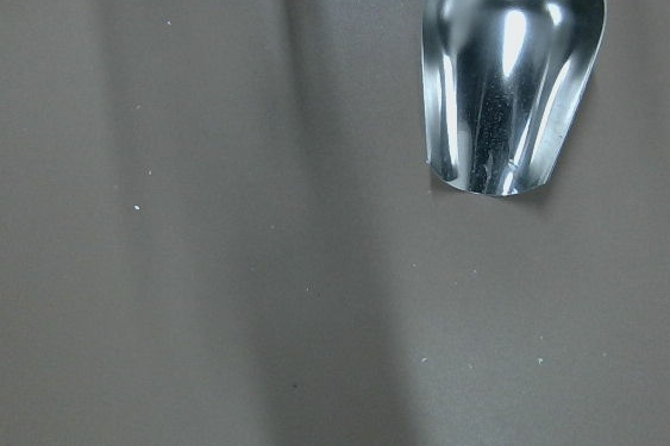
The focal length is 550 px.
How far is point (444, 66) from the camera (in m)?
0.311
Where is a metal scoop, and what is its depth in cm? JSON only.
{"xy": [514, 12], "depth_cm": 30.6}
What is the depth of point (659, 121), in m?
0.323
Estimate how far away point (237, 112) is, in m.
0.345
